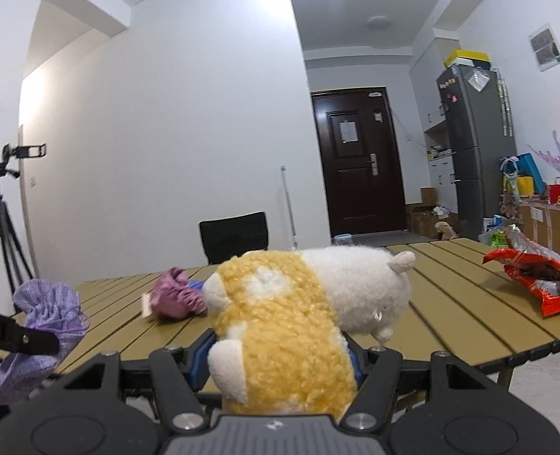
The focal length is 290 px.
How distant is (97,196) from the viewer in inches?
80.78

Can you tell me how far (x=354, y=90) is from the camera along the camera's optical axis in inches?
153.61

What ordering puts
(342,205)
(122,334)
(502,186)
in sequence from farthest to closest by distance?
(342,205)
(502,186)
(122,334)

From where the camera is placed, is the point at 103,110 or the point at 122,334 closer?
the point at 122,334

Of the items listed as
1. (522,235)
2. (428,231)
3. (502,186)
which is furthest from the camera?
(428,231)

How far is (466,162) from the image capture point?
233.8 cm

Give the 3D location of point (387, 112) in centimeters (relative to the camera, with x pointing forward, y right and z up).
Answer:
(386.3, 155.1, 172.2)

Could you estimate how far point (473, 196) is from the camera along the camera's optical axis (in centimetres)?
230.9

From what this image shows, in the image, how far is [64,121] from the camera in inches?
79.97

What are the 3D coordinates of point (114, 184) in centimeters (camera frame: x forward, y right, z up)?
(202.3, -128.4, 36.9)

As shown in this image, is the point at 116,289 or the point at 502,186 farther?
the point at 502,186

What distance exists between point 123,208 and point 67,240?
2.473 feet

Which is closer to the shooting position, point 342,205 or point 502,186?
point 502,186

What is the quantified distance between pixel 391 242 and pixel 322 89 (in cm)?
240.5

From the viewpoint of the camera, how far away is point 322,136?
13.243 feet

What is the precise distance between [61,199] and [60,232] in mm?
308

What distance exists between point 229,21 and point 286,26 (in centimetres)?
42.3

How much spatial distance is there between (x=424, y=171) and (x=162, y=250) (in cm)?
362.2

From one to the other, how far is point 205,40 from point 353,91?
2.69 m

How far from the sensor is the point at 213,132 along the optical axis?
190.3 cm

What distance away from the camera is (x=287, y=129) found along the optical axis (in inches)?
72.84

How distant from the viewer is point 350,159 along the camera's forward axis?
13.160 ft

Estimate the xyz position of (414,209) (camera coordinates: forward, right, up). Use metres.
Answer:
(3.830, 1.877, 0.291)
